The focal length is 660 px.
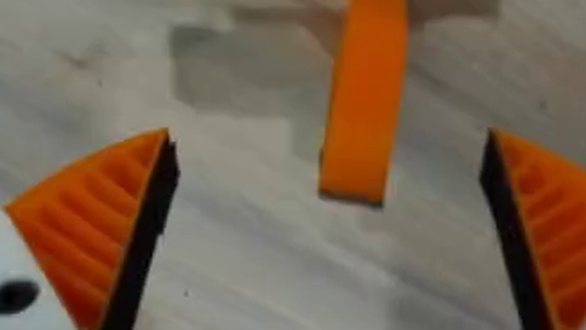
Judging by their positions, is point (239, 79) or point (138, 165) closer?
point (138, 165)

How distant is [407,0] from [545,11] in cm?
5.3

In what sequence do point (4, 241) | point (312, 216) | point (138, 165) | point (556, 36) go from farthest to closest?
1. point (312, 216)
2. point (556, 36)
3. point (138, 165)
4. point (4, 241)

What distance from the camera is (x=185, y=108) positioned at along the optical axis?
0.930 feet

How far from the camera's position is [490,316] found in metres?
0.330

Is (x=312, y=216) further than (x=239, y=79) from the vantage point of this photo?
Yes

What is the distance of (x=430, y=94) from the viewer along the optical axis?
10.57 inches

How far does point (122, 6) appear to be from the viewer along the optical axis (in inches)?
10.29

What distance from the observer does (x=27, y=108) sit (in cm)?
29.2

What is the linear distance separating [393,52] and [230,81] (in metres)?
0.114

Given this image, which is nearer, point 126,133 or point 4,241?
point 4,241

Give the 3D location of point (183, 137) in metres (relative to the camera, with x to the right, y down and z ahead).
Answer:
(-0.048, -0.013, 0.292)

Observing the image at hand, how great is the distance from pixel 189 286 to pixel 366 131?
7.57 inches

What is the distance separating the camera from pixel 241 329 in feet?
1.152

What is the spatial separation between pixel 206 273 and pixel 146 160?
0.510 ft

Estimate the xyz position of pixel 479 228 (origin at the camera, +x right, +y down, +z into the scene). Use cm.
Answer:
(8.6, 2.9, 30.2)

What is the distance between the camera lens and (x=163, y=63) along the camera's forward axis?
0.897ft

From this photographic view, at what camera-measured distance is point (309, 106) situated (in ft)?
0.910

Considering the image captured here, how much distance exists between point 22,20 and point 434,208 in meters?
0.194

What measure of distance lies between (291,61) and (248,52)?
18 millimetres

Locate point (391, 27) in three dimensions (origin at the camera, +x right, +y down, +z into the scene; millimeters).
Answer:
(27, -38, 177)

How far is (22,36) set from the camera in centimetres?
27.3

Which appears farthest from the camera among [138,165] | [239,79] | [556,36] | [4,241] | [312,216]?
[312,216]
